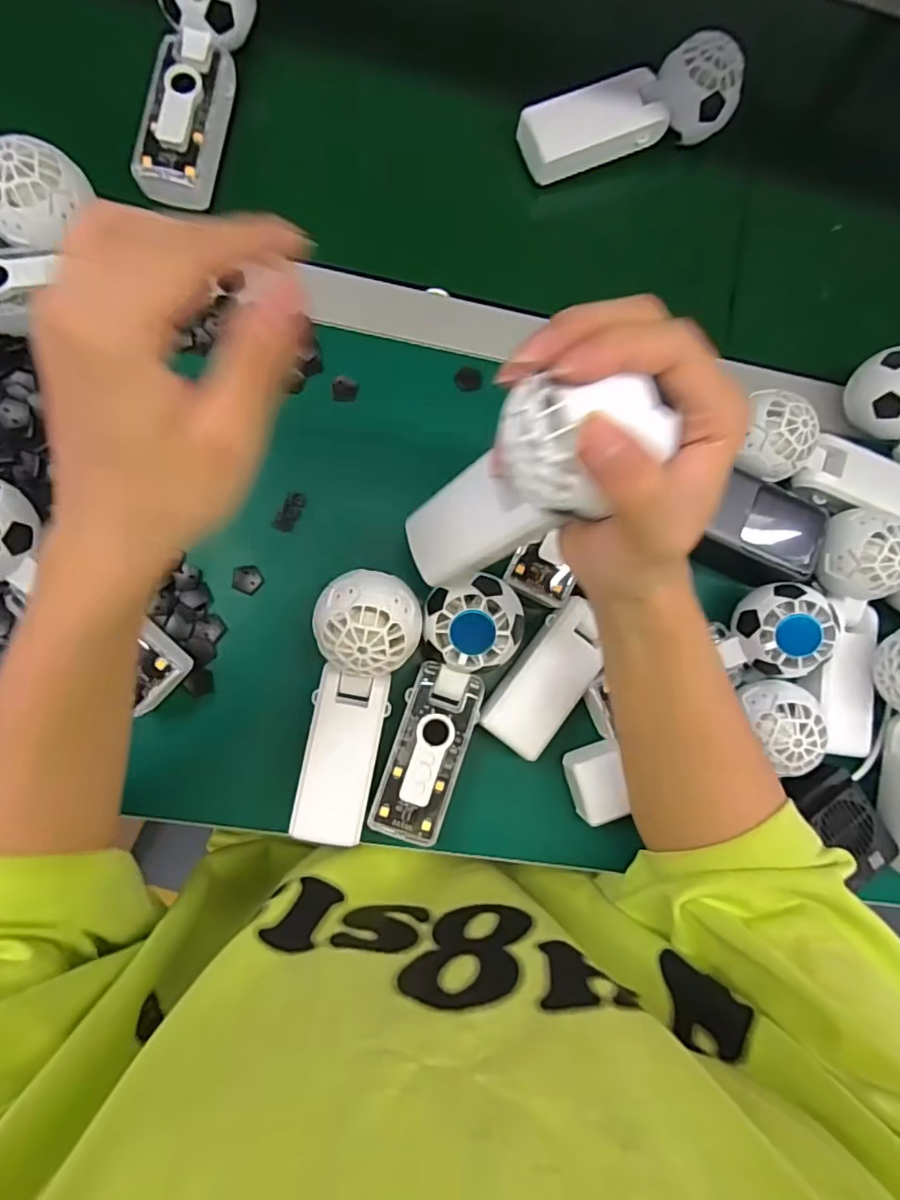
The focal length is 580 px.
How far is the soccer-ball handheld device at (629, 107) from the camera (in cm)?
43.6
